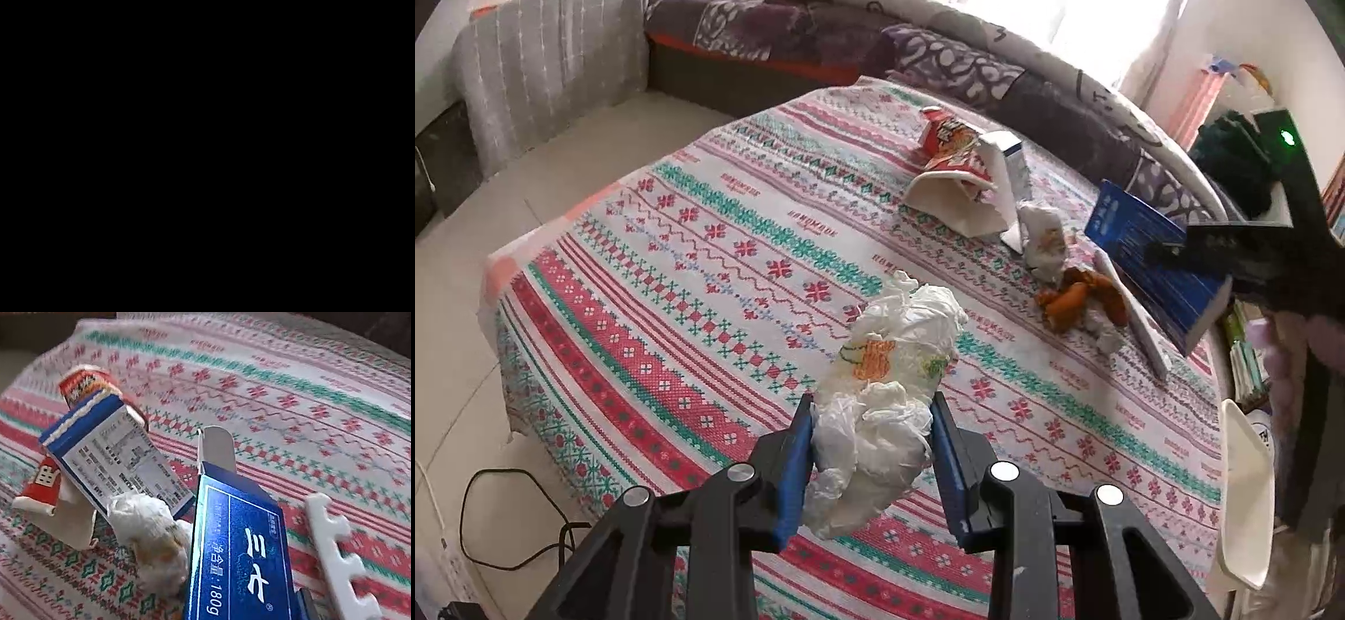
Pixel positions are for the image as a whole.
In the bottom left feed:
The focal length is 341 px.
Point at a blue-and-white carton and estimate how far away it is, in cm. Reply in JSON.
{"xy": [111, 456], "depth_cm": 19.9}
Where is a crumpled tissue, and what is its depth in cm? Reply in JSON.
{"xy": [156, 536], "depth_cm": 18.3}
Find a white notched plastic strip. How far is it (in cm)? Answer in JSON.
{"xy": [344, 577], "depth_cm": 19.6}
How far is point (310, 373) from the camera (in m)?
0.298
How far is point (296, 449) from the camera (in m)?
0.256
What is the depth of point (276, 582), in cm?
11.3
